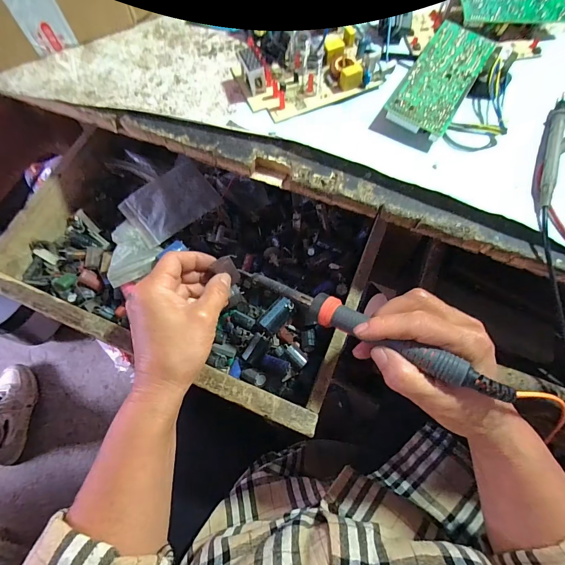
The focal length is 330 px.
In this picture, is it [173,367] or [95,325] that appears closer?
[173,367]

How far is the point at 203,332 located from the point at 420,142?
0.808 feet

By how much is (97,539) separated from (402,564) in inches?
8.46

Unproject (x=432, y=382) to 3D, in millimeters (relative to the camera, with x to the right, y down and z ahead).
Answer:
(107, 71, 238)

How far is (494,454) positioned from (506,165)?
0.761ft

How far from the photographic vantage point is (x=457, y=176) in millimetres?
277

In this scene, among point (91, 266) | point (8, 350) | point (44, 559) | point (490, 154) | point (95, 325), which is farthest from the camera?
point (8, 350)

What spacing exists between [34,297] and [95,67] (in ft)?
0.795

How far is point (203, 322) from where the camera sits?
0.881ft

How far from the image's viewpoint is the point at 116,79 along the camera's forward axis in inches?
13.10

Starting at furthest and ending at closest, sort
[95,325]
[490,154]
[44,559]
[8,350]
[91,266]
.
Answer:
[8,350], [91,266], [95,325], [490,154], [44,559]

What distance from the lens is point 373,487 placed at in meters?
0.353

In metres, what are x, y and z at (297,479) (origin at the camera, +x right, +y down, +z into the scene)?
(0.019, 0.249, 0.423)

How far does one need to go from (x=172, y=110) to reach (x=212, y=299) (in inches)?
7.29

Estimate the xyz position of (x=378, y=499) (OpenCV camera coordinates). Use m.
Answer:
(0.099, 0.226, 0.348)

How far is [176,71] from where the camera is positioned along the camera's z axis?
333mm

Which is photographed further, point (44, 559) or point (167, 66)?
point (167, 66)

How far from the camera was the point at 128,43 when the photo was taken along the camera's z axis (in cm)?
35.4

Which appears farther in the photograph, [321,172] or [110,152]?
[110,152]

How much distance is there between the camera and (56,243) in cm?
40.6

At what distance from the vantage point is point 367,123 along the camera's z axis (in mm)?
301

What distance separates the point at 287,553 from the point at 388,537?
0.085 m

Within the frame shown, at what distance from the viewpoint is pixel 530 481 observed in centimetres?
24.2
